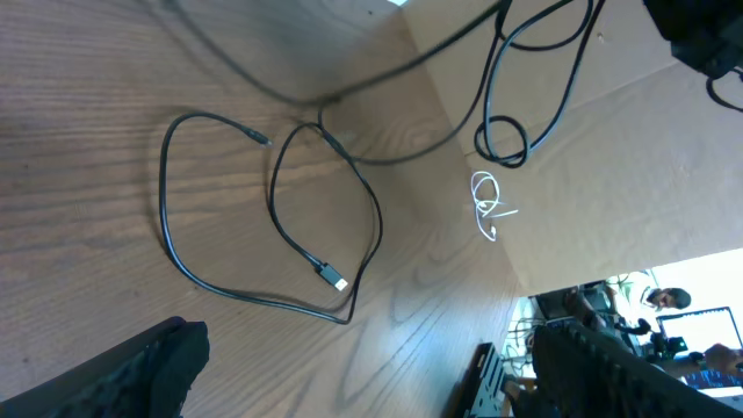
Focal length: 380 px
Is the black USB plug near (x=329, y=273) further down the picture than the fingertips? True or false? False.
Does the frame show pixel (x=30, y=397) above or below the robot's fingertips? Below.
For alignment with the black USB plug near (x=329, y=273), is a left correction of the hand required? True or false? True.
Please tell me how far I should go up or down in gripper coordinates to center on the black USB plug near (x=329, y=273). 18.1cm down.
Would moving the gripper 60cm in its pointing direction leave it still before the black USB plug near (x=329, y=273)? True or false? False.
